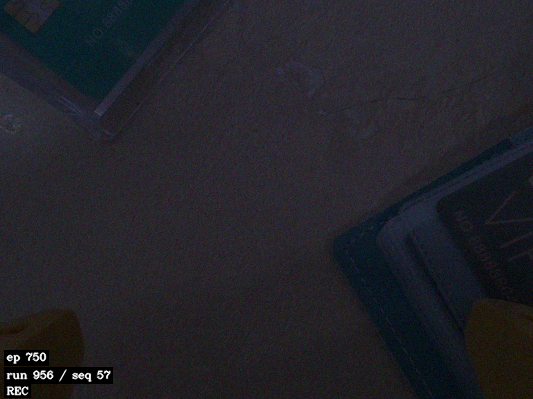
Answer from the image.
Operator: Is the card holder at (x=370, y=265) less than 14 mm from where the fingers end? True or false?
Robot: False
